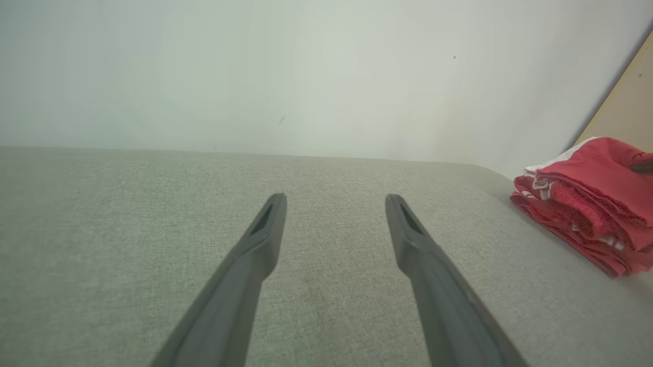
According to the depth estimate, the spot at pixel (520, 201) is 368 mm from the camera.
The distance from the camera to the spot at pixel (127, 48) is 344 mm.
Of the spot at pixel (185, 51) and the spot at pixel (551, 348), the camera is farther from the spot at pixel (185, 51).
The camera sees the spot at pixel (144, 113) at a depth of 397 mm.
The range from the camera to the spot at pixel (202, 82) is 406 mm.
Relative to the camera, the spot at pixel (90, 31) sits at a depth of 317 mm.
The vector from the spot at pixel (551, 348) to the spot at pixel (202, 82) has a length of 535 mm.
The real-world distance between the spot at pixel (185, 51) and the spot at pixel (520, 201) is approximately 568 mm.
